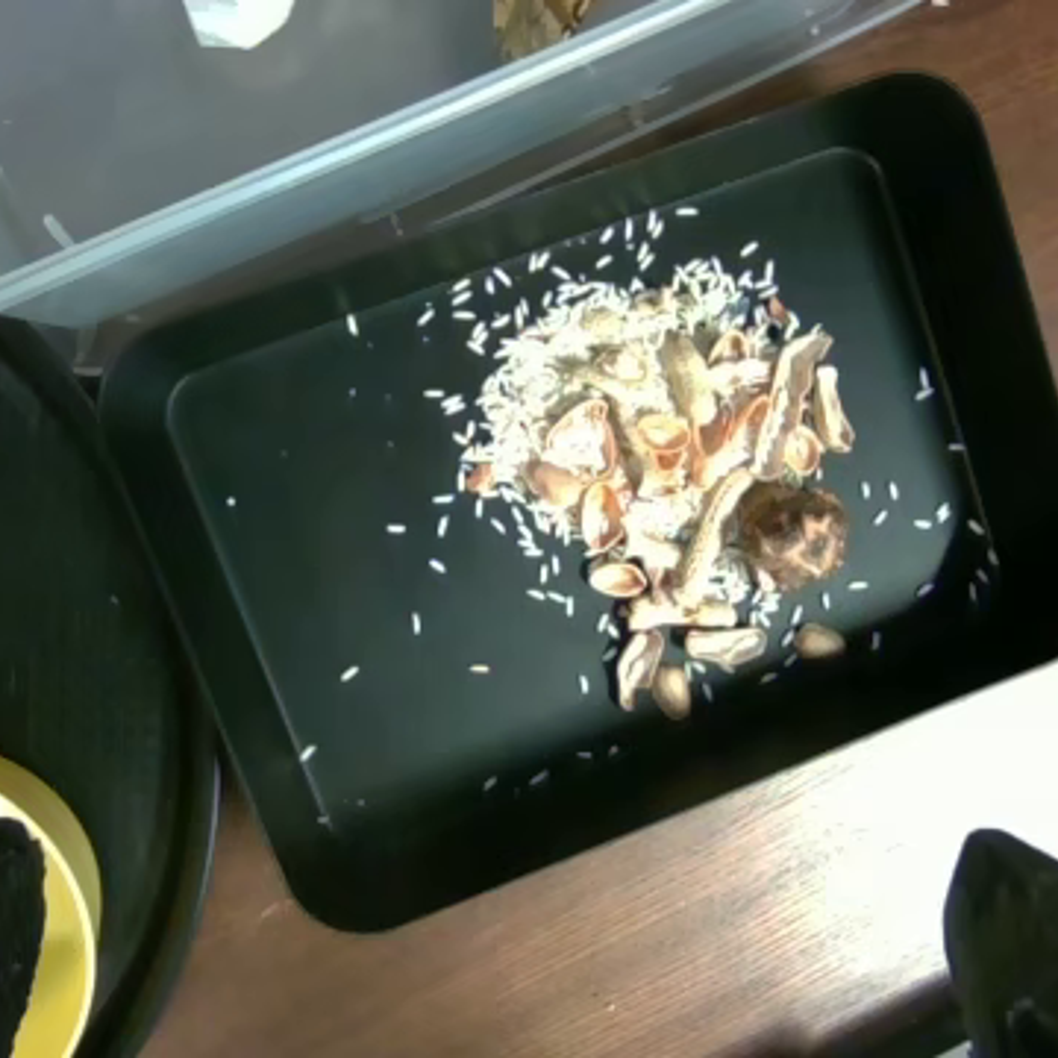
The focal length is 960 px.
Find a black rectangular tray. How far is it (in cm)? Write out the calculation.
Pixel: (474, 774)
Edges: (194, 658), (1041, 340)
Size in pixels = sqrt((1041 - 194)**2 + (658 - 340)**2) = 905 px
True size ~ 27.5 cm
Distance from the camera = focal length * true size / size in pixels = 960 * 27.5 / 905 = 29.2 cm
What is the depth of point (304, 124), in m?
0.296
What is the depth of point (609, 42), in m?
0.206
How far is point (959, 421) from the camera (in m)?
0.327
